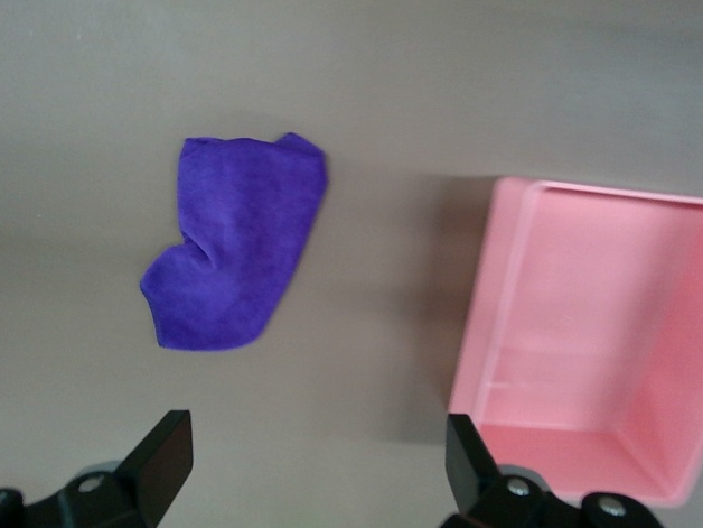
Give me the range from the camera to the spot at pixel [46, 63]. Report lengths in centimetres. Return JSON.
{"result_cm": 38.9}
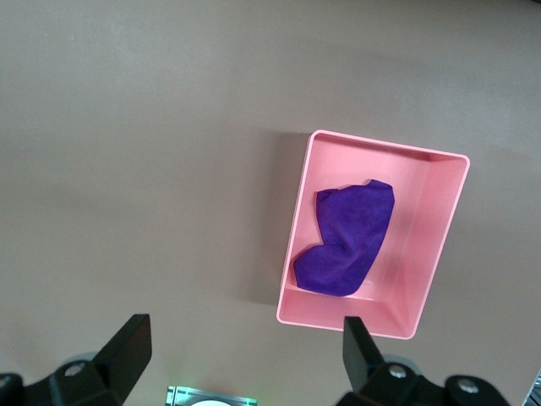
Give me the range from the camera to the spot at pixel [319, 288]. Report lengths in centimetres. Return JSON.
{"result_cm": 62.3}
